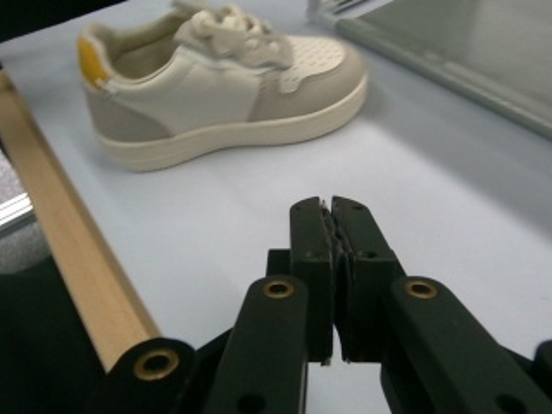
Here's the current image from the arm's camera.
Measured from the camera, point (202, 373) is 5.9 cm away.
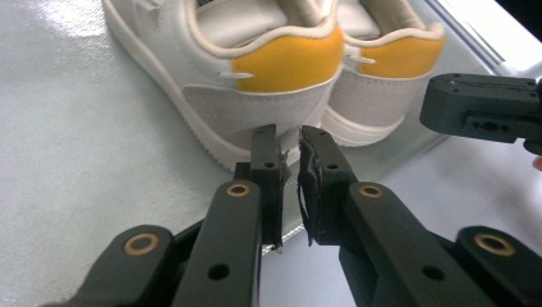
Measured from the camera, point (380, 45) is 11.7 cm away.
